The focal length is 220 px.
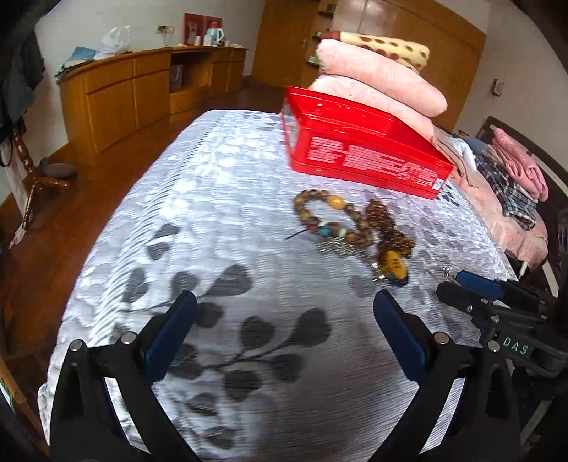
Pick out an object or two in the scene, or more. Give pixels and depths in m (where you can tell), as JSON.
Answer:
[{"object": "spotted yellow blanket", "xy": [394, 46]}, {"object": "white plastic bag", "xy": [115, 41]}, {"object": "wooden sideboard", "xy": [141, 89], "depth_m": 1.012}, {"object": "white bedspread", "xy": [220, 198], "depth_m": 0.192}]

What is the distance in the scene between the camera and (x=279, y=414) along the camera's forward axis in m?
0.086

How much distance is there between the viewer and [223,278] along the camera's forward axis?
0.456 feet

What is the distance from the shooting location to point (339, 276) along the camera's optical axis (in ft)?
0.522

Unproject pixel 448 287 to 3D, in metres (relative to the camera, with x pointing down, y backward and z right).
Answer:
(0.045, -0.141, 0.136)

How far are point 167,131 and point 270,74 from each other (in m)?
2.910

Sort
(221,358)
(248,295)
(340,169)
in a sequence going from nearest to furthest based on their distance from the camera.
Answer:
(221,358)
(248,295)
(340,169)

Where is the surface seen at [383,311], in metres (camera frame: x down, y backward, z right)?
(0.039, -0.096, 0.048)

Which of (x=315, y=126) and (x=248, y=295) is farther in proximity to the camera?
(x=315, y=126)

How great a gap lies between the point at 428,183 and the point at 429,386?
30.4 centimetres

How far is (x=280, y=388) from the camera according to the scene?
97 mm

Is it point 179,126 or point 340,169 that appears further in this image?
point 179,126

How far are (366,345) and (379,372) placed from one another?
2.2cm

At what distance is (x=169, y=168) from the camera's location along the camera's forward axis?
0.692 ft

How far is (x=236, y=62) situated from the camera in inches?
78.41

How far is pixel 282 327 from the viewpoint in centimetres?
12.4

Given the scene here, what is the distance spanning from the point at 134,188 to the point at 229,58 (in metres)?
2.566

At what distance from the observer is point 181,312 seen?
87 mm
